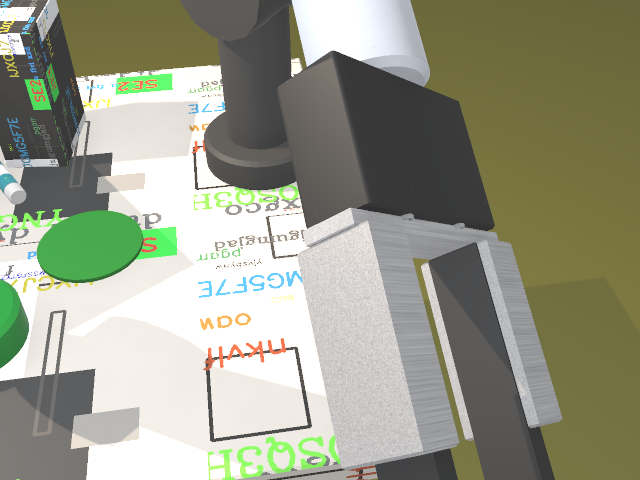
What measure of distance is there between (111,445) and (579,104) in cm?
180.2

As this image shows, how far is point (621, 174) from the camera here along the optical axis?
1.79 metres

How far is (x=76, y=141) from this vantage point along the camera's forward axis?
80.6 cm

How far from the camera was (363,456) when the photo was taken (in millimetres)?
227

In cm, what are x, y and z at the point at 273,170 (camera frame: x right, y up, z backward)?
(-4.5, 6.7, -72.5)

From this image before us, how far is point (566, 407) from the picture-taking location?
1.29 m

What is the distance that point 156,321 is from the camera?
613 millimetres

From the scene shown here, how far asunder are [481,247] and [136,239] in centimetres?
45.6

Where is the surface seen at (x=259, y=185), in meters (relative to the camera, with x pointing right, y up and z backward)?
(-0.059, 0.054, -0.734)

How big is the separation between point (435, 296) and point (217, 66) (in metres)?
0.70

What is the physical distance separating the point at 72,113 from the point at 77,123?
1.8 cm

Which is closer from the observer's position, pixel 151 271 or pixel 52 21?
pixel 151 271

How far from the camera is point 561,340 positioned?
4.619ft

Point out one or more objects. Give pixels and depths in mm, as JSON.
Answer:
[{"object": "coaster", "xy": [90, 246], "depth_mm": 677}]

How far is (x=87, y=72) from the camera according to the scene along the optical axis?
2.19 metres

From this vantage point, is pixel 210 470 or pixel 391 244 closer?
pixel 391 244

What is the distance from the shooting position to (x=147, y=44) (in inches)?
91.20

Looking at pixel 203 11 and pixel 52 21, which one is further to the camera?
pixel 52 21
